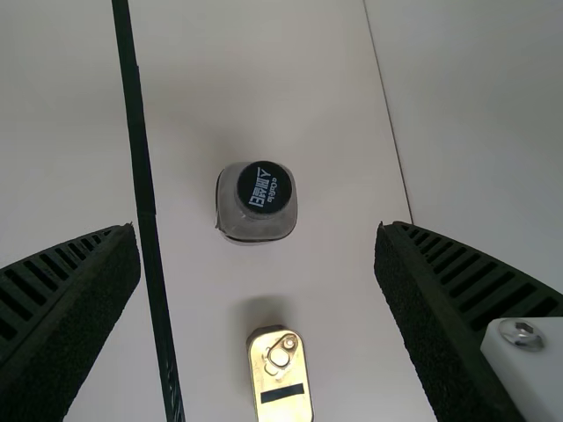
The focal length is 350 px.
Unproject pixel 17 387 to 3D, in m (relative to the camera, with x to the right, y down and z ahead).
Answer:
(-0.047, 0.032, 0.061)

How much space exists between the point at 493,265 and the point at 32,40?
497mm

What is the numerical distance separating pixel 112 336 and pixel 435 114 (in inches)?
16.36

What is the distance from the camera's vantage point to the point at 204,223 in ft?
1.28

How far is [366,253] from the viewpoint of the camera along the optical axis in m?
0.42

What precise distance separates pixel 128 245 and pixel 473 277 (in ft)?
0.32

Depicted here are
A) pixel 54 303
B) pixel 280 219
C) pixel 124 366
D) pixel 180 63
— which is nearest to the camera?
pixel 54 303

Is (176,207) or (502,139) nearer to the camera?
(502,139)

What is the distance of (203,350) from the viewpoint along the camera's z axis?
36.9cm

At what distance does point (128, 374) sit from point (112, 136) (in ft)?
0.84

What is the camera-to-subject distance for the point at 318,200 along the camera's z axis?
16.42 inches

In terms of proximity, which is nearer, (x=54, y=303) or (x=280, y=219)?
(x=54, y=303)

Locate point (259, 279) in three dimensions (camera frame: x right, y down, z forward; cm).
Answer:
(-2.6, 7.7, 39.1)

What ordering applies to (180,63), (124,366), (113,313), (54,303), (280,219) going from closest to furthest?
(54,303)
(113,313)
(280,219)
(124,366)
(180,63)

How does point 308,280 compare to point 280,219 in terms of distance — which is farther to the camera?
point 308,280

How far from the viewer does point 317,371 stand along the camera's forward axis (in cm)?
38.7

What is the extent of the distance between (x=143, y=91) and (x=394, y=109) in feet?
1.01

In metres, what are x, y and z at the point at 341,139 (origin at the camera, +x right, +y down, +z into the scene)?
(0.075, -0.089, 0.434)

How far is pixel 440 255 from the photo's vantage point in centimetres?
9.2

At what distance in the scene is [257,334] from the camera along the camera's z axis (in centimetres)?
34.9

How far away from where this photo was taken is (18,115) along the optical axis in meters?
0.37

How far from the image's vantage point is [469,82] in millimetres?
321

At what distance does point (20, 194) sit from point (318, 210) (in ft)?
1.06
